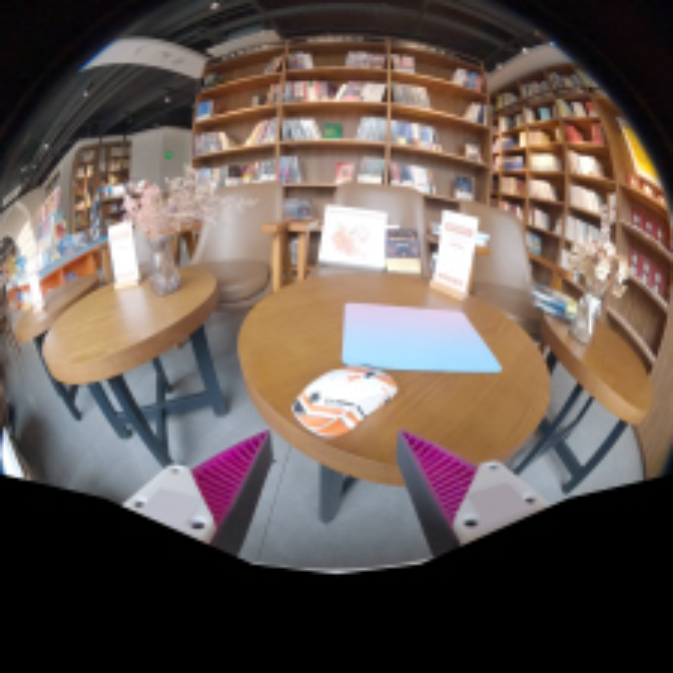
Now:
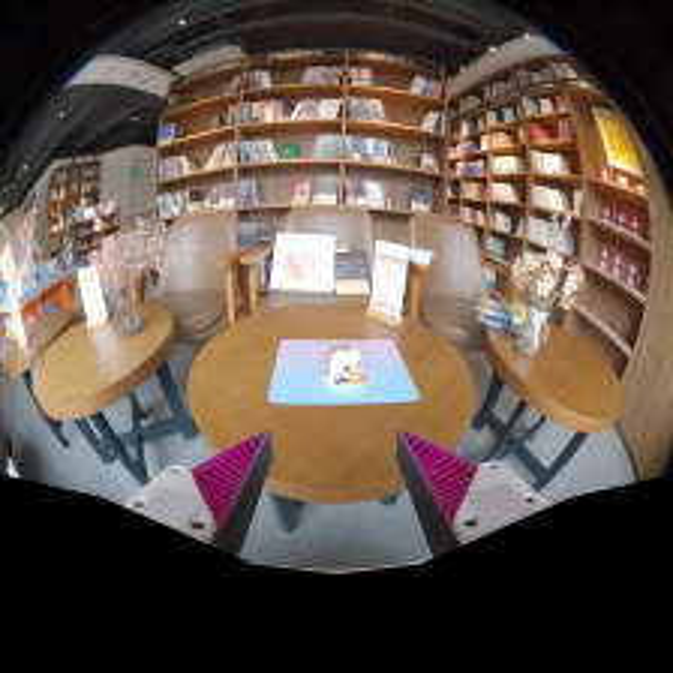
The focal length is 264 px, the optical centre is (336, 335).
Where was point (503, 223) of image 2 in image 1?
[541, 220]
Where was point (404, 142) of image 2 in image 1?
[448, 131]
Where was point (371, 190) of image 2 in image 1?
[416, 175]
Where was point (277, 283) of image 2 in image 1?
[326, 256]
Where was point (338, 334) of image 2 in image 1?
[406, 302]
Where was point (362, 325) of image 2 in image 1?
[426, 297]
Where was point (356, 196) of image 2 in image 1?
[401, 180]
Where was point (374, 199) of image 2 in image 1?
[419, 184]
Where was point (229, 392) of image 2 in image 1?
[292, 351]
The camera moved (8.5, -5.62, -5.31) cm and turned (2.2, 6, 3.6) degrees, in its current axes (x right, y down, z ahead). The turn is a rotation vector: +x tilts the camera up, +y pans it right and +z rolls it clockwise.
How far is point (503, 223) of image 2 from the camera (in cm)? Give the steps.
In image 1: (541, 220)
Lens distortion: too large to triangulate
Depth by eye ≈ 235.7 cm
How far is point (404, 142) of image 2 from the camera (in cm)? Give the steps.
In image 1: (448, 131)
Lens distortion: too large to triangulate
Depth by eye ≈ 181.4 cm
